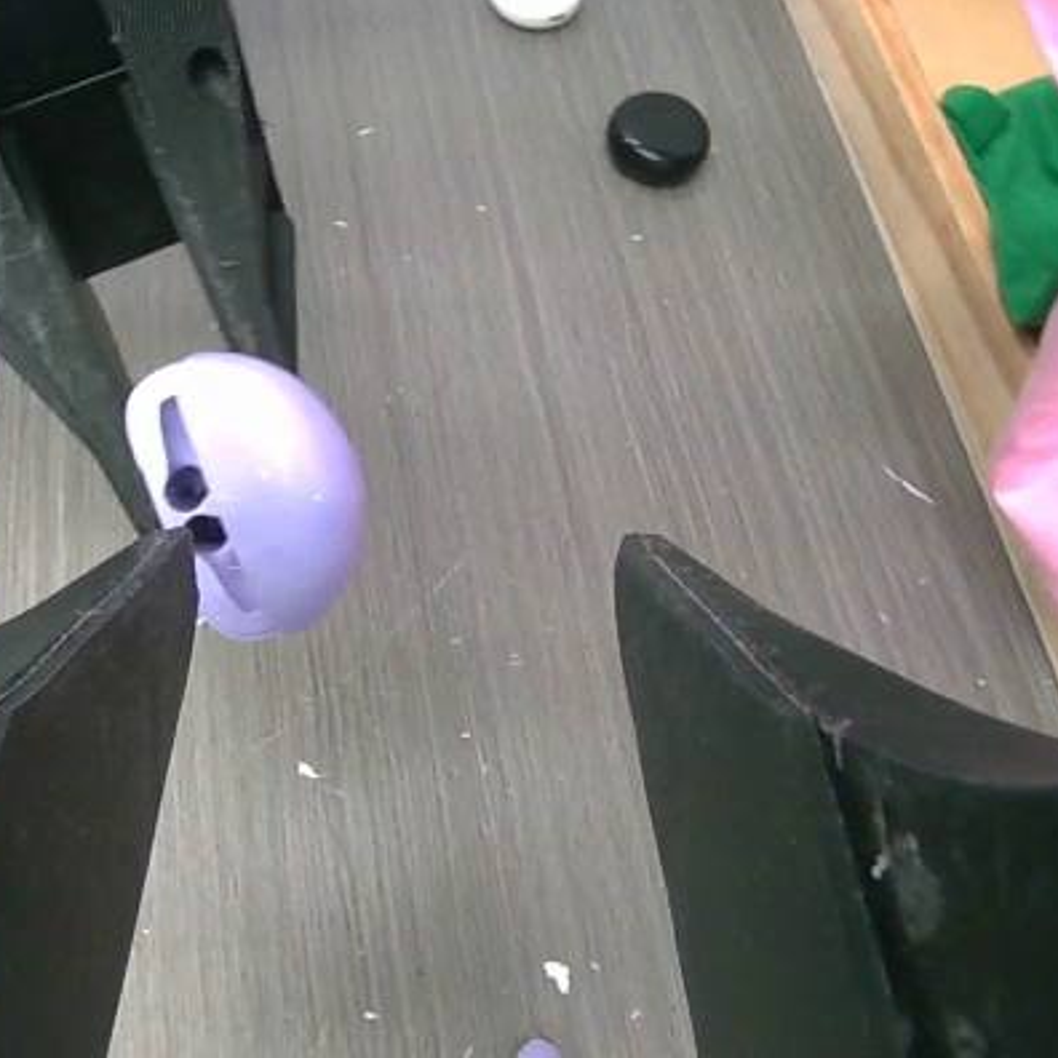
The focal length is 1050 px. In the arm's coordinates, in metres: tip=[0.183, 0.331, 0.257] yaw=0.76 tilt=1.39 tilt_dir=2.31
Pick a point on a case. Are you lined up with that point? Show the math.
Case: at (247, 492)
Where the gripper would land, going straight down: (337, 827)
Error right in the picture ≈ -0.024 m
Error up in the picture ≈ 0.016 m
Picture right, in the arm's axes = (cos(yaw), sin(yaw)) = (cos(0.76), sin(0.76)) = (0.725, 0.689)
Picture up, in the arm's axes = (-sin(yaw), cos(yaw)) = (-0.689, 0.725)
Move = error right × picture right + error up × picture up = -0.024 × (0.725, 0.689) + 0.016 × (-0.689, 0.725) = (-0.028, -0.005) m
Target = tip + move = (0.183, 0.331) + (-0.028, -0.005) = (0.155, 0.326) m
Distance to move = √((-0.028)² + (-0.005)²) = 0.028 m
Lined up (within 0.02 m)? 0.028 ≥ 0.02, so no
